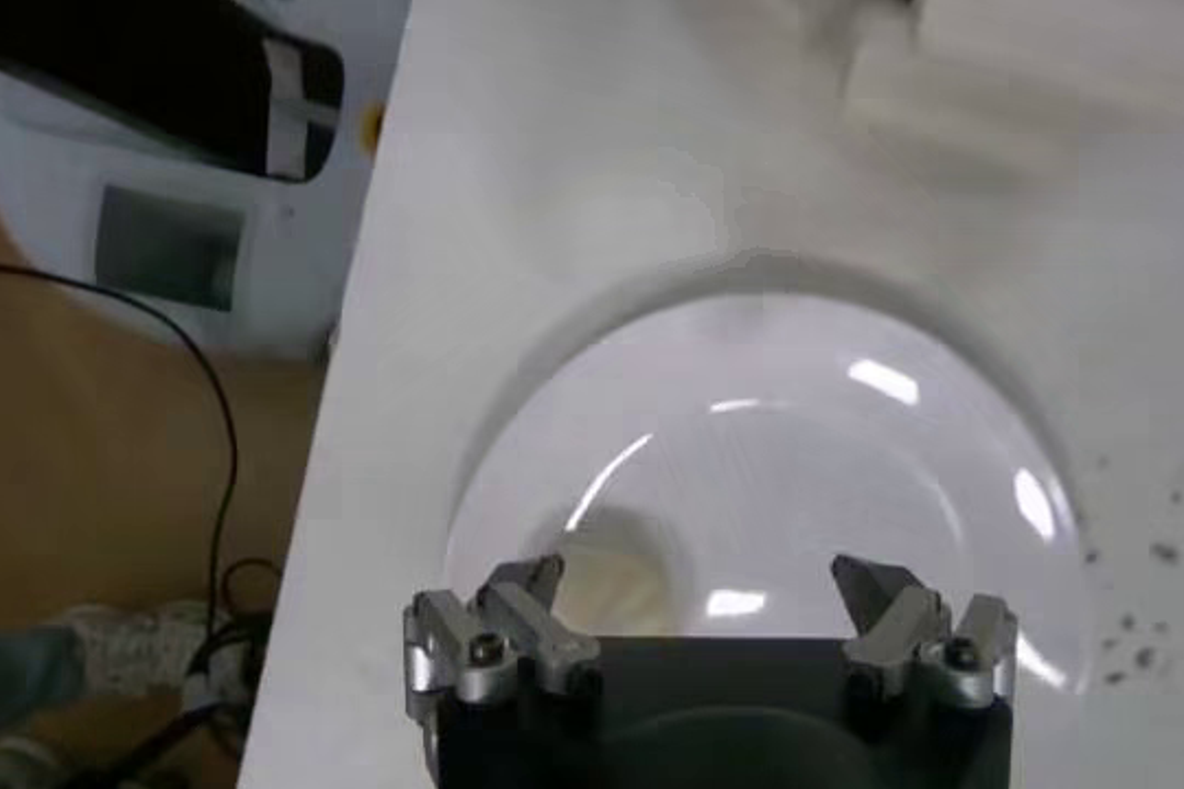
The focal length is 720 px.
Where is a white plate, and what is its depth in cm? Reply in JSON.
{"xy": [768, 435], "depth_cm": 36.1}
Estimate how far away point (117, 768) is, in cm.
72.1
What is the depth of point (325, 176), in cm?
84.7
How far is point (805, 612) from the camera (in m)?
0.363
